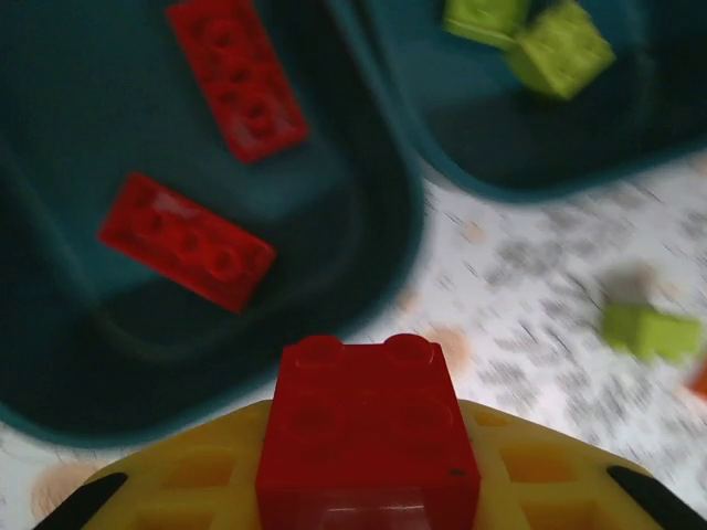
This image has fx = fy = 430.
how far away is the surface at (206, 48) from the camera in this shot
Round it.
Depth: 7in.

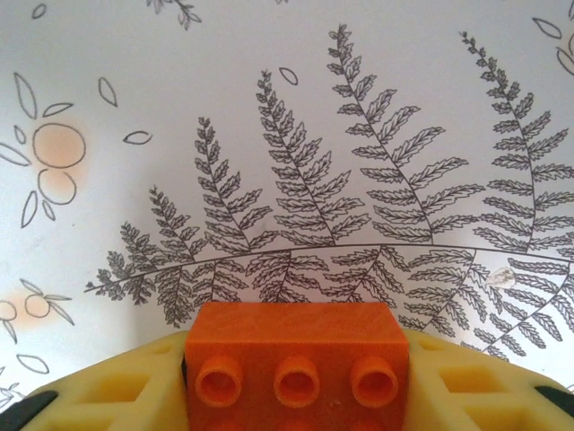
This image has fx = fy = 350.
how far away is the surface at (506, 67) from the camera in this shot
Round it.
Depth: 3in.

